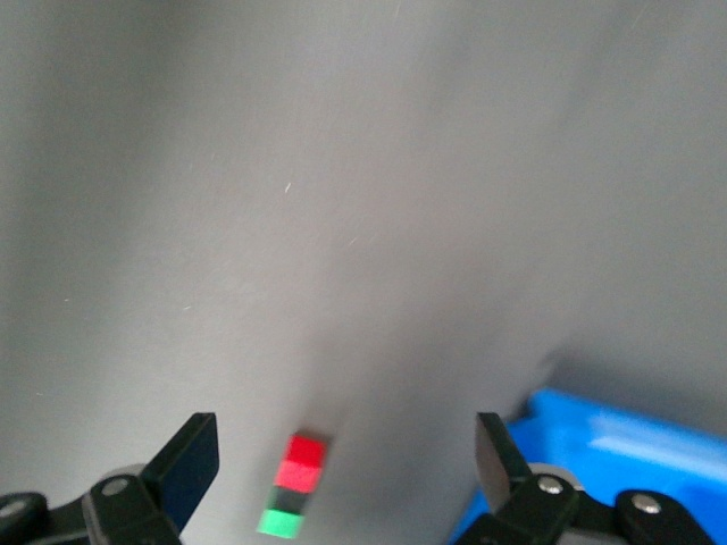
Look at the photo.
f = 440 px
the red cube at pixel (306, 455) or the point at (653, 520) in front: the point at (653, 520)
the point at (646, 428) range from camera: 15.1in
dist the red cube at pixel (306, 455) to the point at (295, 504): 3.3in
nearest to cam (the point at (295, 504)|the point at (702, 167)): the point at (702, 167)
